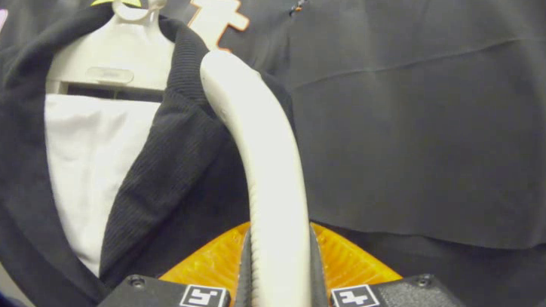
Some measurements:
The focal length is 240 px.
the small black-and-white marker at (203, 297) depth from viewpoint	0.064 metres
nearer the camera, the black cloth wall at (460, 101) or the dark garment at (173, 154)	the dark garment
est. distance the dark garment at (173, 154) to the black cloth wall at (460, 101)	0.399 metres
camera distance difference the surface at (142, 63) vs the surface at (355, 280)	0.103 metres
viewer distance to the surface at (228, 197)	0.193 metres
